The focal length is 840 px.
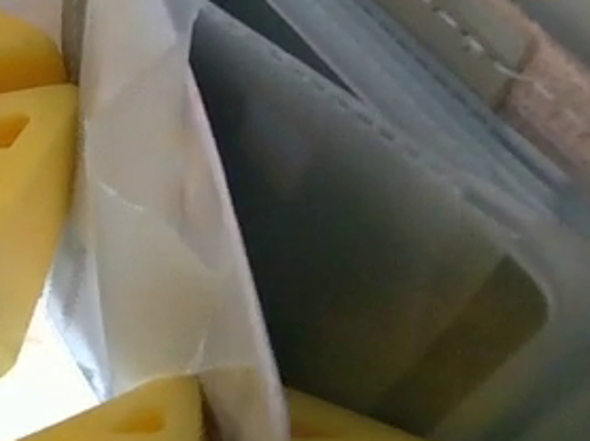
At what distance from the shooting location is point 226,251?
78 millimetres

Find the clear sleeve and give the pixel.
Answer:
(162, 251)

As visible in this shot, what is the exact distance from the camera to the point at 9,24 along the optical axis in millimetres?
114

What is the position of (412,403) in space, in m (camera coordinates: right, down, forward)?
(0.011, 0.017, 0.084)

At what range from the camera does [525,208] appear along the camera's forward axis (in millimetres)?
66

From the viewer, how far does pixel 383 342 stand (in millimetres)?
84

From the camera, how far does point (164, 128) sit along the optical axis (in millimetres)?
82

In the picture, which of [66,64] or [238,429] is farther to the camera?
[66,64]

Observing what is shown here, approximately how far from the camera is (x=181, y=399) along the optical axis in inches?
3.35

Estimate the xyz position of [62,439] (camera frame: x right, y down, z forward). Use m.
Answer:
(-0.021, 0.020, 0.076)

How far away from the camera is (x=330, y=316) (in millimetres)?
87

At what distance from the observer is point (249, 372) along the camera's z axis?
0.256 ft

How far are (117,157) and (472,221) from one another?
41 millimetres

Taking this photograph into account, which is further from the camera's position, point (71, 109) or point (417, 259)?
point (71, 109)

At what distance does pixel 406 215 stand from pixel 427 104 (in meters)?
0.01

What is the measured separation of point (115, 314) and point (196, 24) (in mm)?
41
